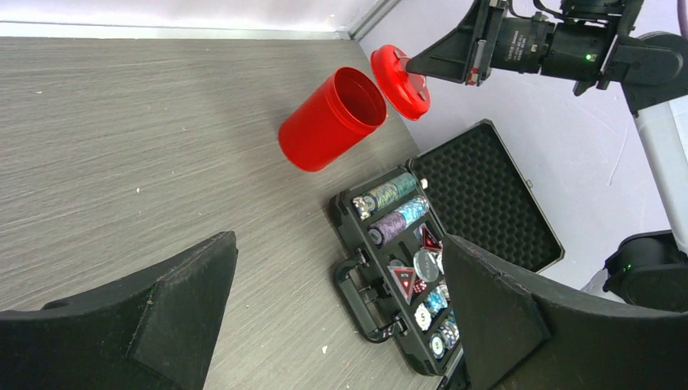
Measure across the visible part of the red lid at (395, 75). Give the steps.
Actual span: about 10.2 cm
Endpoints: (375, 50), (425, 112)
Apparent span = sqrt((425 - 375)^2 + (112 - 50)^2) = 80 px
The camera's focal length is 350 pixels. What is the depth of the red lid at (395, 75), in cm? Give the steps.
Distance from the camera = focal length * actual span / apparent span = 350 * 10.2 / 80 = 44.6 cm
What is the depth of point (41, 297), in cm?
32.3
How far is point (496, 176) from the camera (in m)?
0.725
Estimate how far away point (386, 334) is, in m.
0.537
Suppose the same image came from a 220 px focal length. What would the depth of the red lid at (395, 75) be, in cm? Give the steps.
Distance from the camera = focal length * actual span / apparent span = 220 * 10.2 / 80 = 28.1 cm
